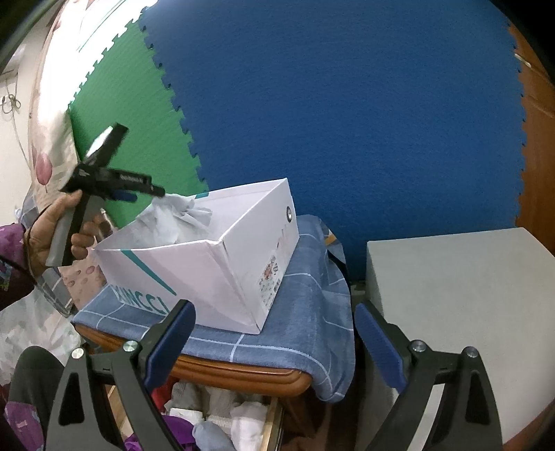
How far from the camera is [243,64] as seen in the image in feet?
1.198

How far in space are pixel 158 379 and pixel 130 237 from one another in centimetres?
36.9

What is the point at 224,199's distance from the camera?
0.398m

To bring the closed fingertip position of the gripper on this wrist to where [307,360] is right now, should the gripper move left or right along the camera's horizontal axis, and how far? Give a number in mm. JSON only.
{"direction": "right", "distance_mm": 31}

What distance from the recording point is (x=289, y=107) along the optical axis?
1.337 feet

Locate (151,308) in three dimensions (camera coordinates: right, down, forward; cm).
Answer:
(-18.0, 10.2, 26.4)

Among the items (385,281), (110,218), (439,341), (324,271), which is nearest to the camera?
(439,341)

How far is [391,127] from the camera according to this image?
369mm

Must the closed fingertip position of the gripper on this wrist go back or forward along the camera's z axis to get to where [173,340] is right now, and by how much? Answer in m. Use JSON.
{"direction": "back", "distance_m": 0.047}

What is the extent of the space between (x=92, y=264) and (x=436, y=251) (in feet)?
3.515

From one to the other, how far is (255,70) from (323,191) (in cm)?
33.5

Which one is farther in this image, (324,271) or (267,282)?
(324,271)

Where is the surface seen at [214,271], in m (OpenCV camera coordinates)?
(-0.052, 0.028, 0.180)

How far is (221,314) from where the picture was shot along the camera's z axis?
20.7cm

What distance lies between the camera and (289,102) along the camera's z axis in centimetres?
40.2

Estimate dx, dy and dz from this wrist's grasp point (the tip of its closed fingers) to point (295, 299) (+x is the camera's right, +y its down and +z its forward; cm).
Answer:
(2.4, 3.6, 12.0)

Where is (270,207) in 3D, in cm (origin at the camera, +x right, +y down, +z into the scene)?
(-0.4, -4.0, 26.8)

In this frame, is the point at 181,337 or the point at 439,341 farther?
the point at 439,341

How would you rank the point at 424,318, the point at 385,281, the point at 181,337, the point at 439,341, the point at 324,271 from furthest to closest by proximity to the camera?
the point at 324,271
the point at 385,281
the point at 424,318
the point at 439,341
the point at 181,337

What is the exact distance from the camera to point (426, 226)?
0.449 metres

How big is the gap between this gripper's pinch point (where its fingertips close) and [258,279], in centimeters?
9.1

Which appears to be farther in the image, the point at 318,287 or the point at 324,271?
the point at 324,271

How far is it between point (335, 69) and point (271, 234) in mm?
388

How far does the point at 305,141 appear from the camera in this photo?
17.39 inches

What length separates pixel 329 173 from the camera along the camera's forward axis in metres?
0.465

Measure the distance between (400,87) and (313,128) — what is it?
0.231m

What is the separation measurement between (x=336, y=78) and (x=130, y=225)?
1.713ft
